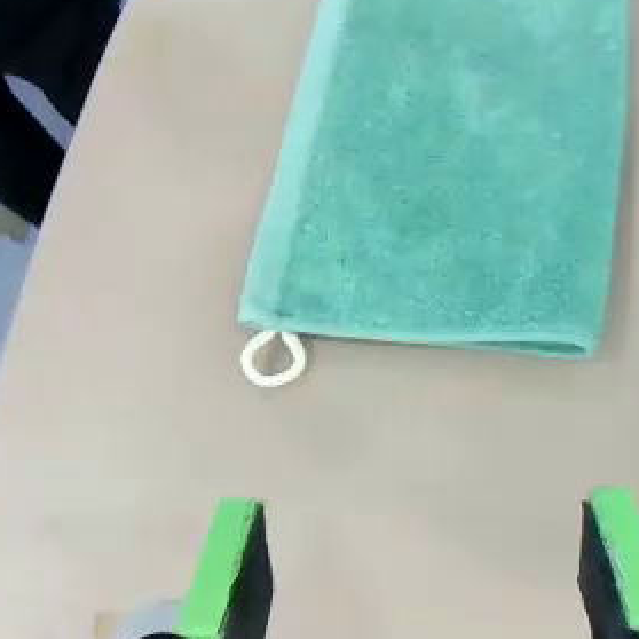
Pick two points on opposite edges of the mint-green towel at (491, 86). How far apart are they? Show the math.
Actual size ≈ 17.8 cm
Edges: (303, 70), (627, 98)
Size in the image = √((627 - 303)² + (98 - 70)²) = 325 px
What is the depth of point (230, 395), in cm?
38.9
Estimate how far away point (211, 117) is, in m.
0.448
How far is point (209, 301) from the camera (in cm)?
40.8
